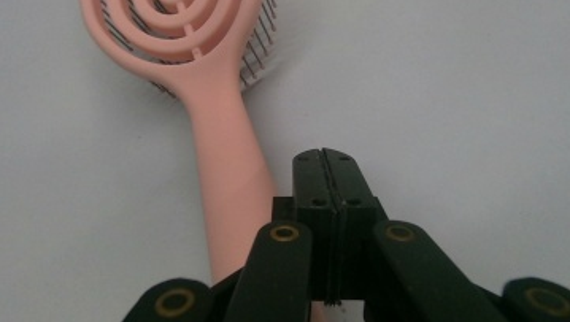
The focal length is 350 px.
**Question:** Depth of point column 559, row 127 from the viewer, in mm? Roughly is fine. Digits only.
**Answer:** 125

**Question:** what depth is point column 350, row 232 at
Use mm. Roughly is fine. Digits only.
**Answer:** 71

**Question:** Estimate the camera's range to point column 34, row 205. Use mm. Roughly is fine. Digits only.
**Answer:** 142

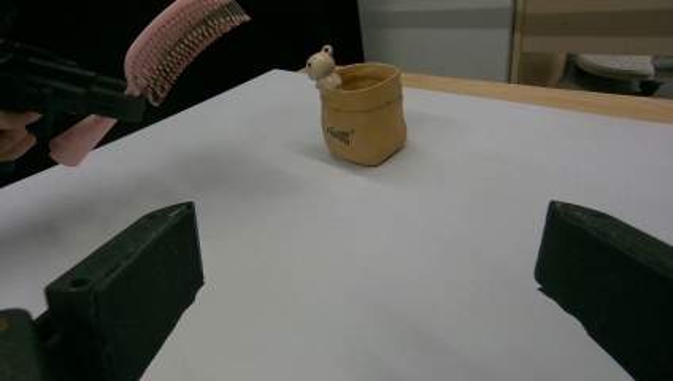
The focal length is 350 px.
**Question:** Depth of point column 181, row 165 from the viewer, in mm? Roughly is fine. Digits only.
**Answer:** 420

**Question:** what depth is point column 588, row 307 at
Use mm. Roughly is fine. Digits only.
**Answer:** 79

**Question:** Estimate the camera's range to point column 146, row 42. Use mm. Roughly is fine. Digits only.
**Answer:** 277

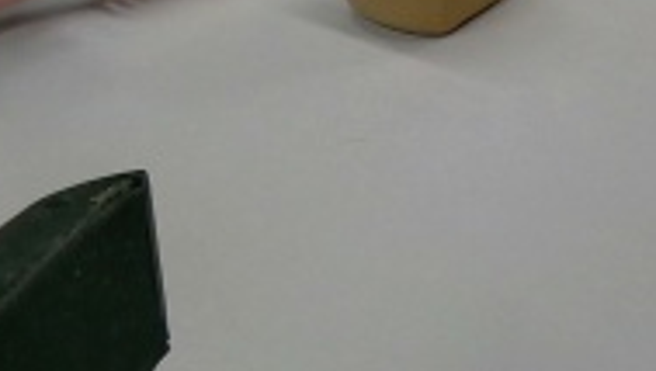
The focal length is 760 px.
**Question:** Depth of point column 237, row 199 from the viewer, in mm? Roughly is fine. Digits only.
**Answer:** 280

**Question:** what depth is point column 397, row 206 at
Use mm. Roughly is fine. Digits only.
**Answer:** 250

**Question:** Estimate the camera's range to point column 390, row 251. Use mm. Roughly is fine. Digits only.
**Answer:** 235

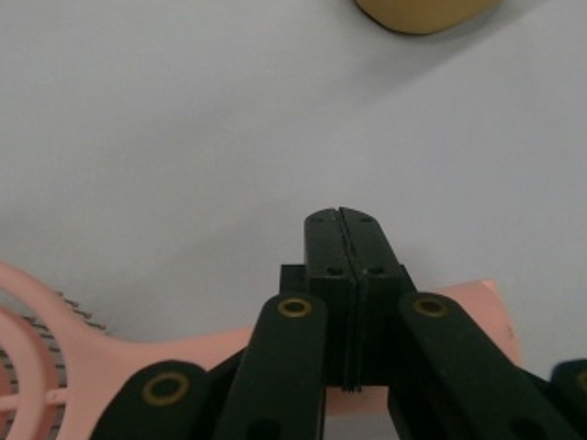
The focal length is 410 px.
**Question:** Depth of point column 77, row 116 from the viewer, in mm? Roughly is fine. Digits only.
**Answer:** 163

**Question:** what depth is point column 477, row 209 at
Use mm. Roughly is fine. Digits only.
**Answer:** 145

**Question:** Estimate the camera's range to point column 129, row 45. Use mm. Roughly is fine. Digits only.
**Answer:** 181

